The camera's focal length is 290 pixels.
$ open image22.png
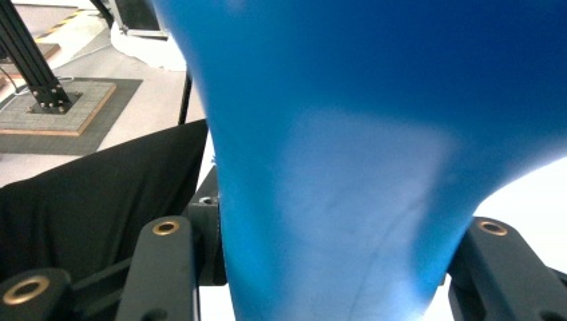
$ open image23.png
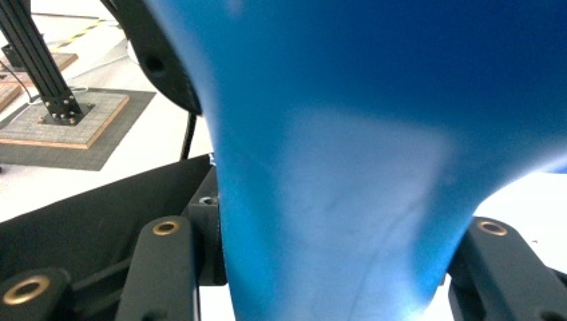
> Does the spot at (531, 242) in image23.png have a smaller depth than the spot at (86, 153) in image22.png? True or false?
True.
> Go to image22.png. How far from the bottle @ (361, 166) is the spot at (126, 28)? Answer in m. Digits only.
2.13
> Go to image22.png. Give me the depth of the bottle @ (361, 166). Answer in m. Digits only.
0.05
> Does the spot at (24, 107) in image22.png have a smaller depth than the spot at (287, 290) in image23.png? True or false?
False.
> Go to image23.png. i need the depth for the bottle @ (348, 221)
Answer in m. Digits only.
0.05
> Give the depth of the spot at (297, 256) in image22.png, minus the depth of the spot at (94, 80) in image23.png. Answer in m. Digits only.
-1.57
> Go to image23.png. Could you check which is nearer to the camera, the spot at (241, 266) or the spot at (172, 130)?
spot at (241, 266)
